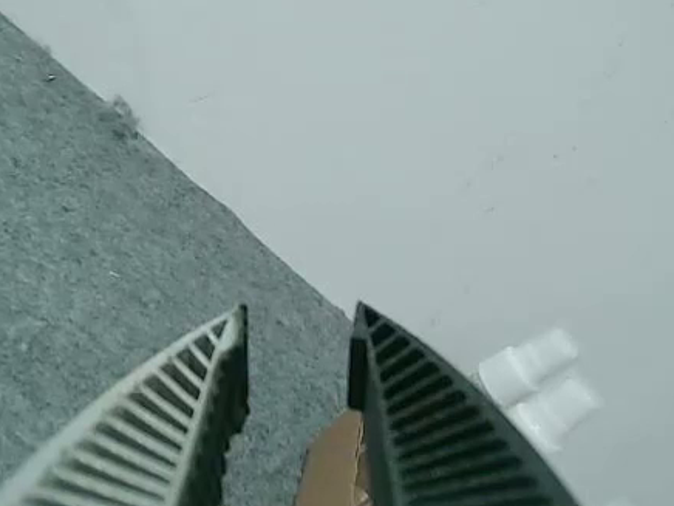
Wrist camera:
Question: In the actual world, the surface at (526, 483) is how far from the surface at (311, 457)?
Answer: Around 309 mm.

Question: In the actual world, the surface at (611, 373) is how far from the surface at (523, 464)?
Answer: Around 451 mm.

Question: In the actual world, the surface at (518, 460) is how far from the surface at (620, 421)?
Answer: Around 476 mm.

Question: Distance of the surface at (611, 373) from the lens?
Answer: Around 505 mm.

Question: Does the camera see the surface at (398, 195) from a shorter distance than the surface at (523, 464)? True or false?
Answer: False.

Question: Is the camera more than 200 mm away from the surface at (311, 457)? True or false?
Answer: True.

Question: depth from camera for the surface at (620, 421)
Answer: Around 522 mm.

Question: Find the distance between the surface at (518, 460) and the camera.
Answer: Around 91 mm.

